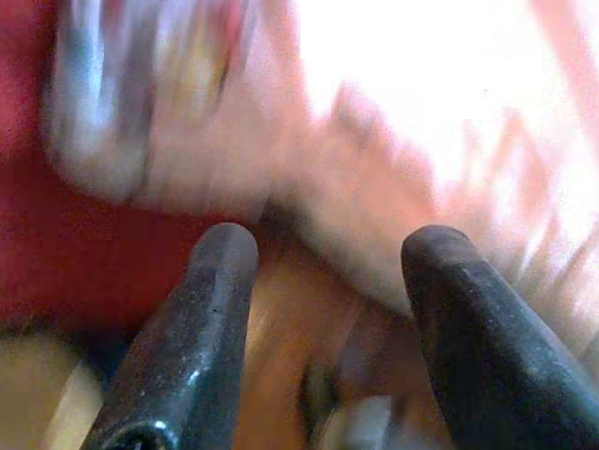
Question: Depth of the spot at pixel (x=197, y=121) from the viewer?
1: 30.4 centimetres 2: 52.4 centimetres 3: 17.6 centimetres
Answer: 1

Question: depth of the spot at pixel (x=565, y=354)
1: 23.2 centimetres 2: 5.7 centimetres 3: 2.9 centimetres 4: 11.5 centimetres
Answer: 2

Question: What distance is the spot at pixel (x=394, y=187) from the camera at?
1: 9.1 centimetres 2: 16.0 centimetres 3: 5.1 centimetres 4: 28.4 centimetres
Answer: 4

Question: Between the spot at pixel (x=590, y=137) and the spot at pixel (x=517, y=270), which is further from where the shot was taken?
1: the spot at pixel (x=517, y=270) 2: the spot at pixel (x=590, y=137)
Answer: 1

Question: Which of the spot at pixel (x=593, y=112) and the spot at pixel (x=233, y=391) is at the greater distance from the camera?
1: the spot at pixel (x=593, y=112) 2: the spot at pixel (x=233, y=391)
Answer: 1

